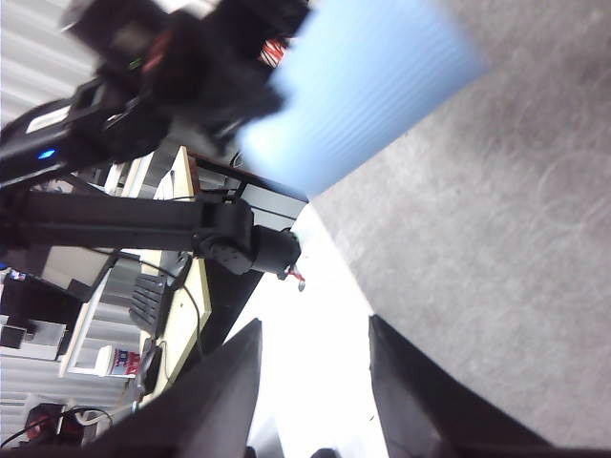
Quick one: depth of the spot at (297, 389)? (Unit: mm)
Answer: 500
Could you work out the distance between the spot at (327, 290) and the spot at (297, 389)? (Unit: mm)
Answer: 119
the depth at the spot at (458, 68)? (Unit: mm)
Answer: 188
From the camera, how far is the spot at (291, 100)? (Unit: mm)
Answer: 221
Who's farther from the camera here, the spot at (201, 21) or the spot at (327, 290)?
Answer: spot at (327, 290)
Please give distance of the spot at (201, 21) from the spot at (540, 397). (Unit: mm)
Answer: 305
